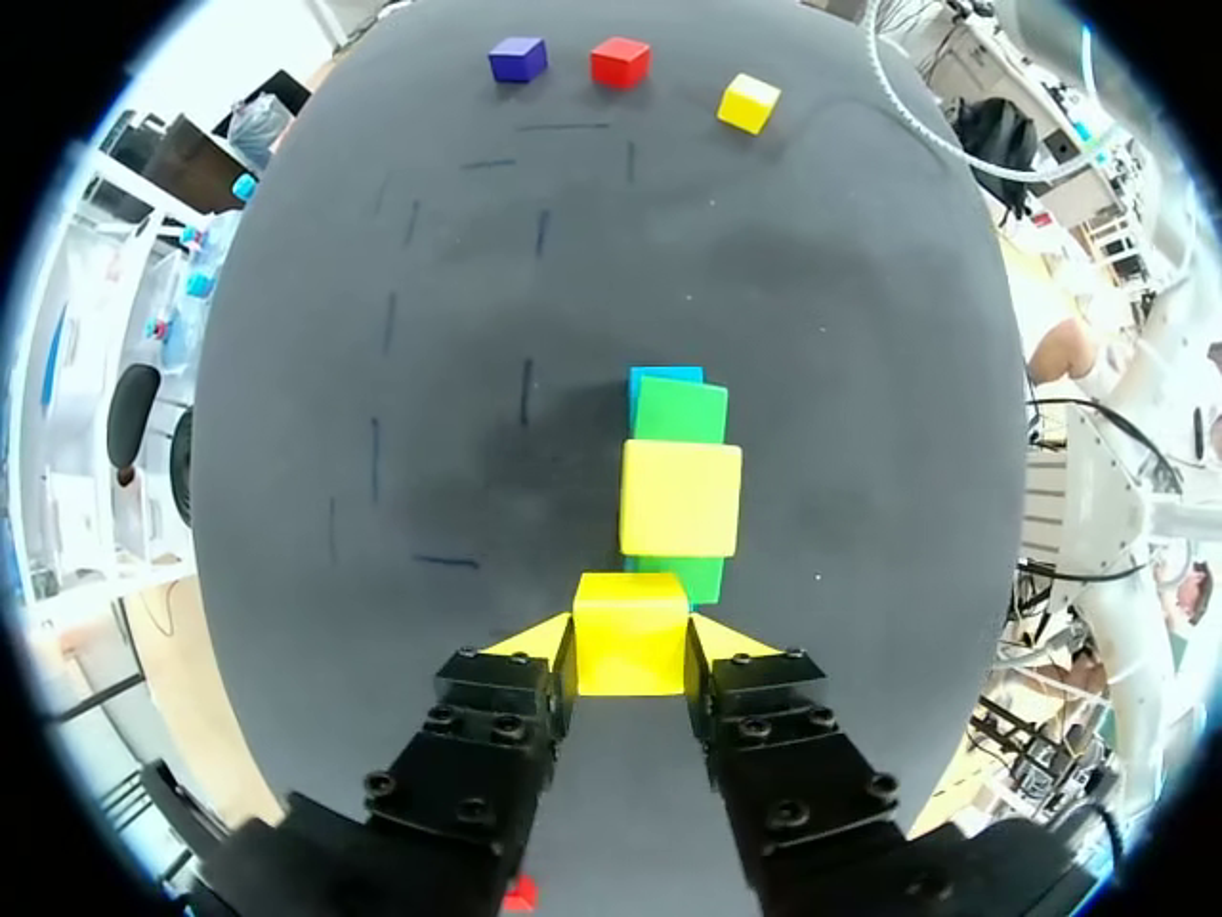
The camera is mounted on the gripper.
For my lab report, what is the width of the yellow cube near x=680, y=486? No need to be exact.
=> 3 cm
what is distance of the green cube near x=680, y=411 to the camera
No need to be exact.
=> 13 cm
